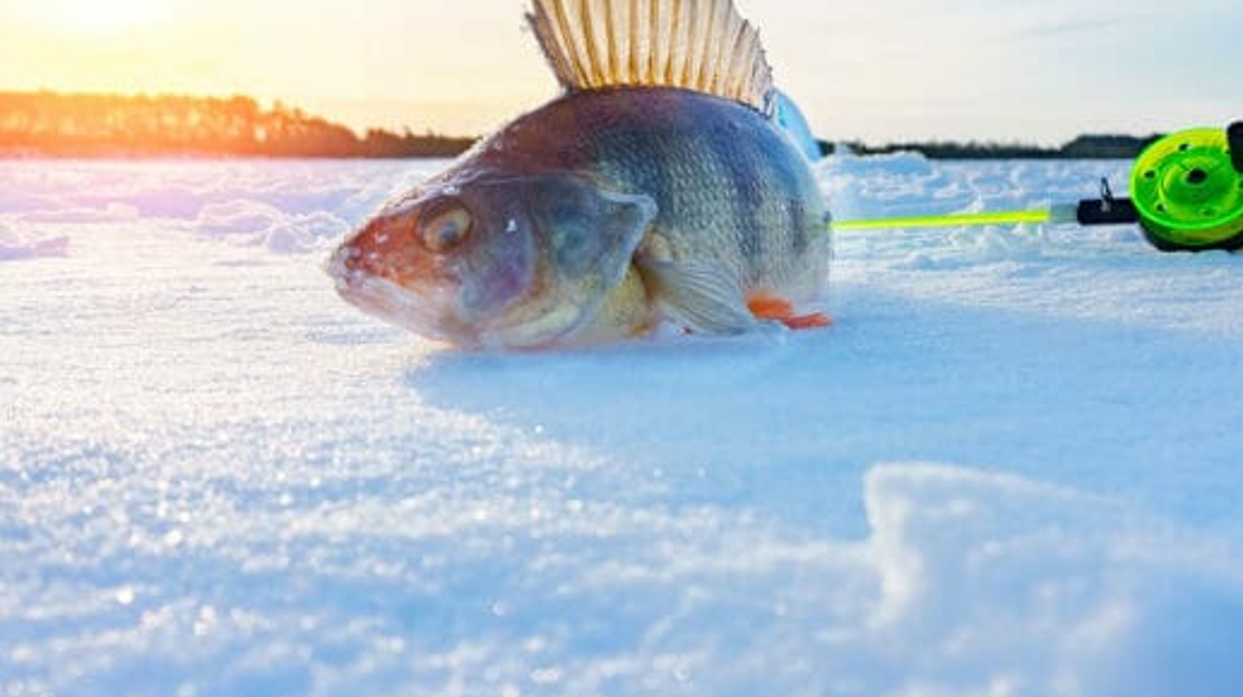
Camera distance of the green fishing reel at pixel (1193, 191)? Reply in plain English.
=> Depth: 66.8 centimeters.
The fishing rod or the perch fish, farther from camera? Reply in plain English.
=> The fishing rod is the farther one.
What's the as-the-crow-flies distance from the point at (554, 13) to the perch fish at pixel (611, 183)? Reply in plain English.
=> 8.5 centimeters or so.
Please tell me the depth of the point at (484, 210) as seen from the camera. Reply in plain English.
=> Approximately 41.6 centimeters.
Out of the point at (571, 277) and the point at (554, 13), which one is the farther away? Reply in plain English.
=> The point at (554, 13), by depth.
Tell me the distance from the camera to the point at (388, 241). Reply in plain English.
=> I'd estimate 41.1 centimeters.
